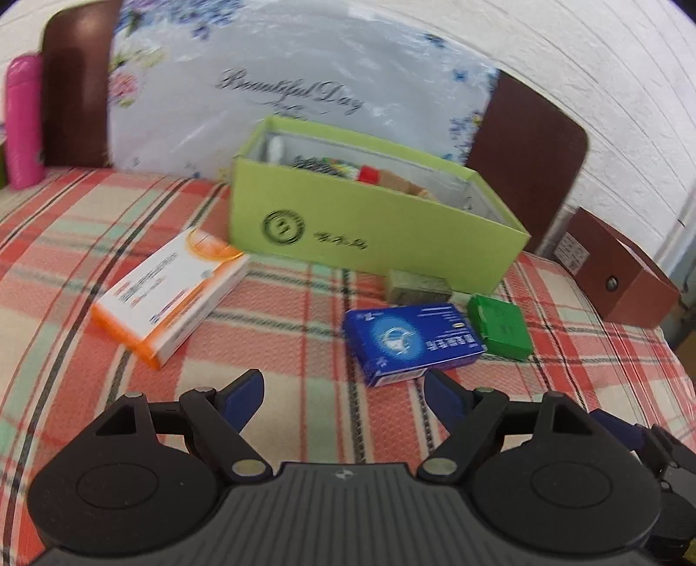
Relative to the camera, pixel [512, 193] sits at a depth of 419 millimetres.
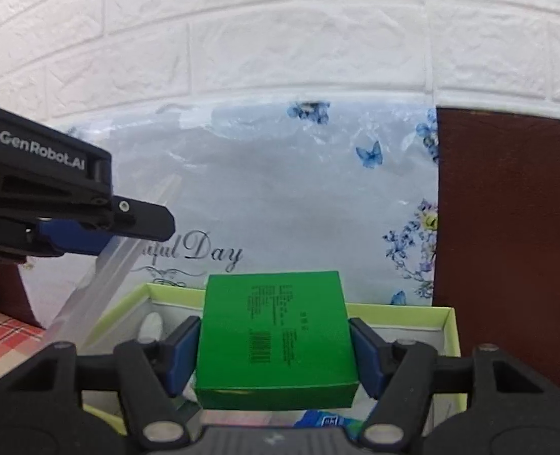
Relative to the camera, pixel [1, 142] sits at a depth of 85 millimetres.
